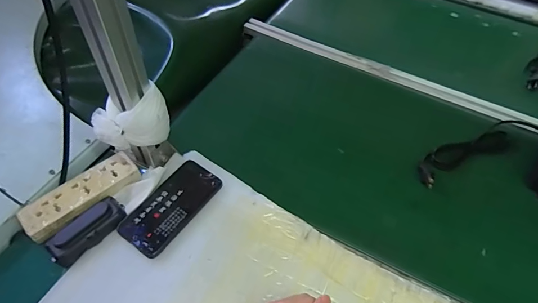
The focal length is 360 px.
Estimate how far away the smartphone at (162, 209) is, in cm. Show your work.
Opposite edges: (204, 168), (132, 245)
Real span across the view ≈ 15.9 cm
Apparent span = √((204 - 132)² + (245 - 168)²) = 105 px
Depth = focal length · real span / apparent span = 360 · 15.9 / 105 = 54.5 cm
